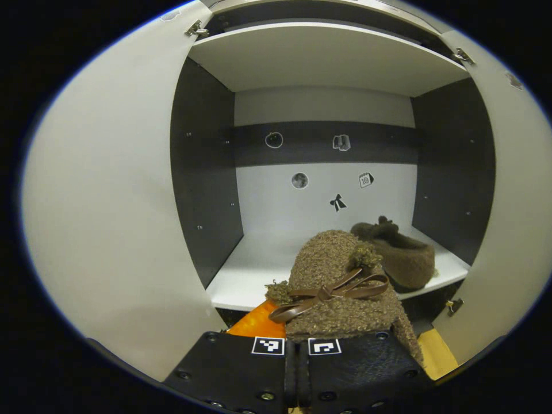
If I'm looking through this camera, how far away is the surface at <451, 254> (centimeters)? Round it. 23 cm
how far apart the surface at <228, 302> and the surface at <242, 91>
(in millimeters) 514 mm
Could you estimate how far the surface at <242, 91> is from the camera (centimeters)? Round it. 38 cm
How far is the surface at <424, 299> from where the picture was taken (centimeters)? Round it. 27 cm
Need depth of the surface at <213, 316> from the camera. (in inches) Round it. 9 in
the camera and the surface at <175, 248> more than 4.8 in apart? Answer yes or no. Yes
